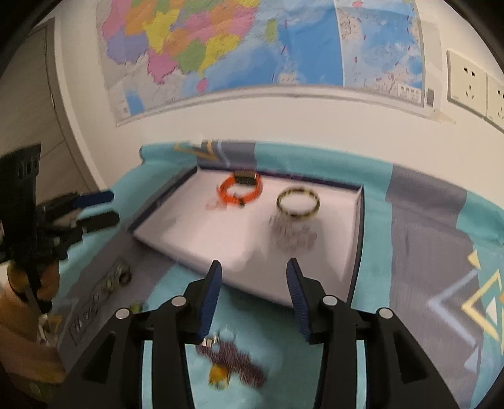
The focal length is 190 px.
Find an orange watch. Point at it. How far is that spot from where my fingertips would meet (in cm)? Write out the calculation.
Where the fingertips would meet: at (254, 270), depth: about 12.9 cm
Orange watch: at (238, 178), depth: about 31.5 cm
Ahead = object depth - fingertip depth = 31.5 - 12.9 = 18.6 cm
Right of the fingertips: about -2.5 cm
Down from the fingertips: about -10.2 cm
Straight-line distance = sqrt(ahead^2 + right^2 + down^2) = sqrt(18.6^2 + (-2.5)^2 + (-10.2)^2) = 21.4 cm
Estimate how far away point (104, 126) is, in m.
0.629
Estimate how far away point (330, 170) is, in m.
0.305
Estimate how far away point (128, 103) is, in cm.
45.6
